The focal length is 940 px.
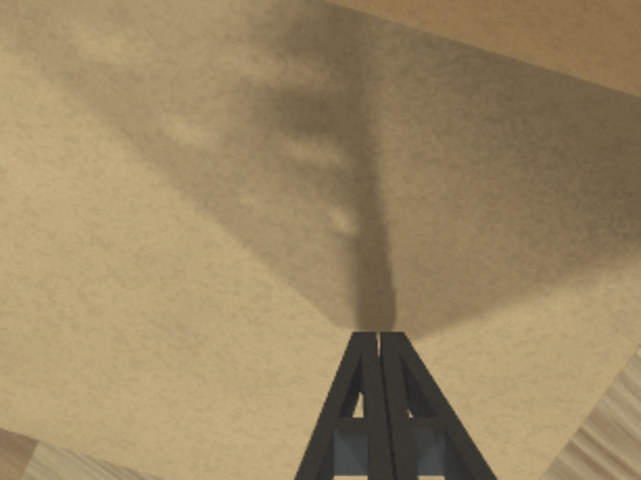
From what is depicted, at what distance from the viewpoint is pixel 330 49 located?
142 mm

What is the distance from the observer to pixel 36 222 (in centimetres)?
18.3

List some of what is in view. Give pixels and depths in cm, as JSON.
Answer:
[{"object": "box", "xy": [151, 97], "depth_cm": 15.5}]

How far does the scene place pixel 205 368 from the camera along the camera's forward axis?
0.674 ft

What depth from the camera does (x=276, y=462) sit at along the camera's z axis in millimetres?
226

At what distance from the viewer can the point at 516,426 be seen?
0.199m

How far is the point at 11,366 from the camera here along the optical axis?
0.718ft
